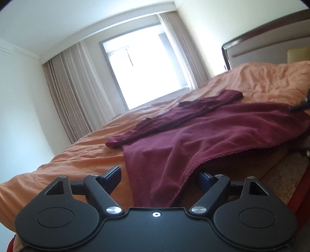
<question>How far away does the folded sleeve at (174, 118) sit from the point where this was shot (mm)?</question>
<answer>Roughly 469 mm</answer>
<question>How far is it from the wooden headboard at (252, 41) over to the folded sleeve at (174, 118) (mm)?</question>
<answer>Roughly 1636 mm</answer>
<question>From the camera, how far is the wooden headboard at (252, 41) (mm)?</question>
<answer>Roughly 1159 mm</answer>
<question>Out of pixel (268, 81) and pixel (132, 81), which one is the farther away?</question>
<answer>Pixel (132, 81)</answer>
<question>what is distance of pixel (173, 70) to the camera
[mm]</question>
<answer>Roughly 3271 mm</answer>
